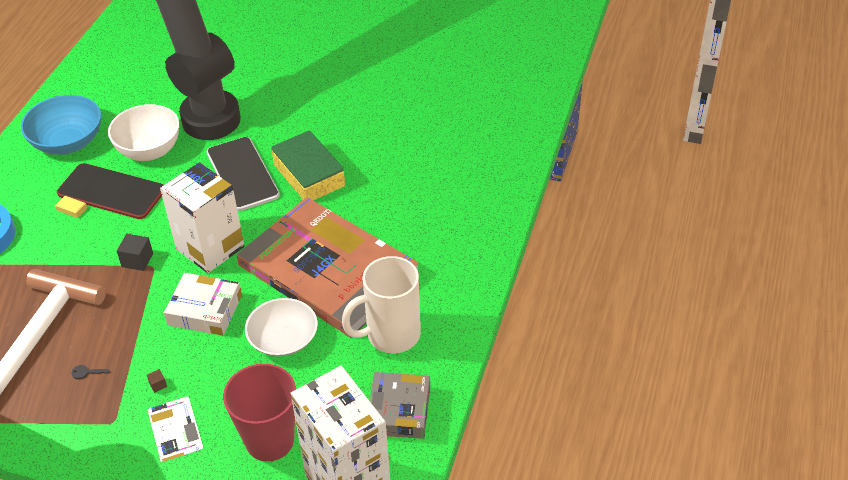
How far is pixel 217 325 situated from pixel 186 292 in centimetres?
7.2

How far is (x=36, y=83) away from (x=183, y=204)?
2104mm

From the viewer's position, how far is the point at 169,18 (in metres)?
1.693

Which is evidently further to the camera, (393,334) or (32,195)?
(32,195)

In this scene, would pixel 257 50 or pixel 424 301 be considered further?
pixel 257 50

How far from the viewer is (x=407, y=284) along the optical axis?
4.982 feet

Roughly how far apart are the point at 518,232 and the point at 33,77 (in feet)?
7.432

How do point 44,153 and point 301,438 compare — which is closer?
point 301,438

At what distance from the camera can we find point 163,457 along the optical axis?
1.422 meters

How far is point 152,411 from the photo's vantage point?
1.470m

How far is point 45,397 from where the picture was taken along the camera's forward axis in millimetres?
1489

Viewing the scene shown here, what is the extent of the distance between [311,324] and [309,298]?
0.132 feet

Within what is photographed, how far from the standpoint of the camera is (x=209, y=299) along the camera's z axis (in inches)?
61.43

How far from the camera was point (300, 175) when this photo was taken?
1.710 metres

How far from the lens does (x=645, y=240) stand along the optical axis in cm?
294.0

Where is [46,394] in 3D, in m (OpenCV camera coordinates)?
(-0.493, 0.202, 1.492)

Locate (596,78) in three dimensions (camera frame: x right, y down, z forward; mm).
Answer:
(512, -480, 3392)
